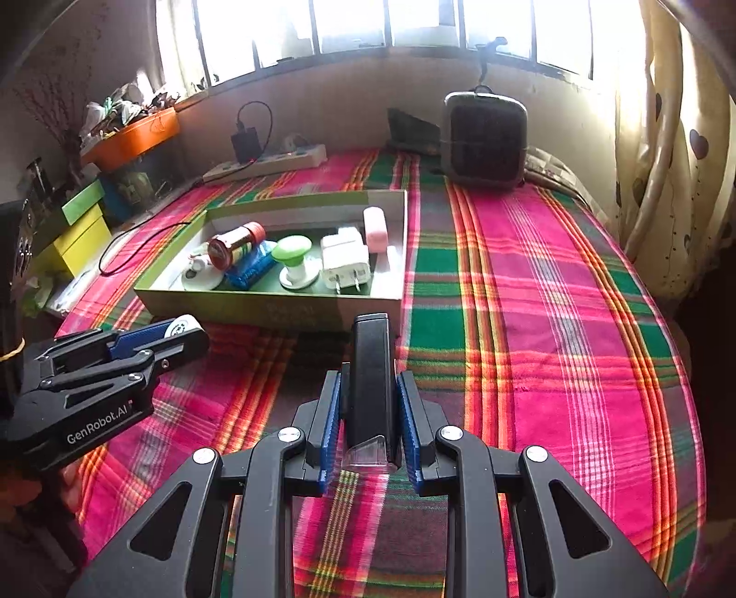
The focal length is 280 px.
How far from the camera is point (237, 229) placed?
0.789ft

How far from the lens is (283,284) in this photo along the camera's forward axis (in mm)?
229

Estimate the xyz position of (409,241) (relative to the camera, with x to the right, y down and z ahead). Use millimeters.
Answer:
(40, -64, 261)

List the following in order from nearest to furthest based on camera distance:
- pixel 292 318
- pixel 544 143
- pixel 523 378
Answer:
1. pixel 523 378
2. pixel 292 318
3. pixel 544 143

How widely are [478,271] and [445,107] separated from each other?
0.778 feet

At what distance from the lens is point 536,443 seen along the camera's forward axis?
12.4 centimetres

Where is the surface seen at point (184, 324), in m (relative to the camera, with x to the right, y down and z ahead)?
(-0.116, 0.010, 0.154)

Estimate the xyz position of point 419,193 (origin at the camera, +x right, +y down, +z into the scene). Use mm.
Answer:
(67, -146, 335)

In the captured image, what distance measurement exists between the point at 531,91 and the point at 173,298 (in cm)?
63.5

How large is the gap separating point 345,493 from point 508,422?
0.097 meters

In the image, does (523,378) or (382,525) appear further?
(523,378)

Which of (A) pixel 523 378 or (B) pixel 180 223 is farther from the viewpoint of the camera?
(B) pixel 180 223

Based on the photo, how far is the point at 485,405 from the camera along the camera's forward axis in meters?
0.145

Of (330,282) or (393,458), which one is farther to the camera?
(330,282)

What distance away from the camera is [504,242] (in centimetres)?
25.0

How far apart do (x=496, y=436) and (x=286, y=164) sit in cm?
50.4

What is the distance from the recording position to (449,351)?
0.174 metres

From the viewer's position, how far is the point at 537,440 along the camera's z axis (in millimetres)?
125

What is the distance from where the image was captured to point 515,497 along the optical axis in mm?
61

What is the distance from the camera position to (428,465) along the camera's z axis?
0.071 meters

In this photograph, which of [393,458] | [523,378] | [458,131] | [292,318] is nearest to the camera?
[393,458]

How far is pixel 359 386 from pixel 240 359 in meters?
0.117

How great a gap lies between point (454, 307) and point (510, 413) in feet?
0.283
